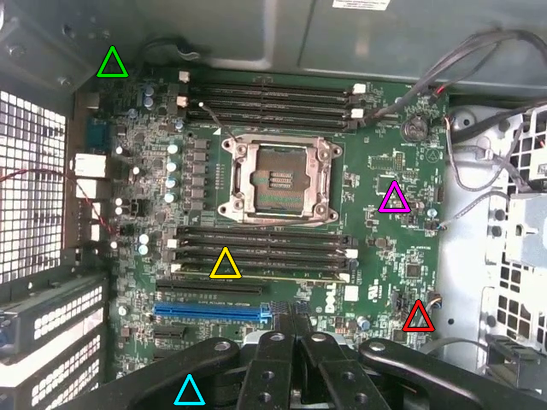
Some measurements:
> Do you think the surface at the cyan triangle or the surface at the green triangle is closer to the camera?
The surface at the cyan triangle, by the look of it.
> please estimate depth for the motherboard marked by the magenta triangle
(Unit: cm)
29 cm or so.
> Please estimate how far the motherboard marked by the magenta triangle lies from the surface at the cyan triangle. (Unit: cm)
They're about 25 cm apart.
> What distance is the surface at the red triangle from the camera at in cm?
I'd estimate 30 cm.
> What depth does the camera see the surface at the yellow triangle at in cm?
Close to 29 cm.
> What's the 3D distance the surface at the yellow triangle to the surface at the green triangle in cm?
approx 20 cm
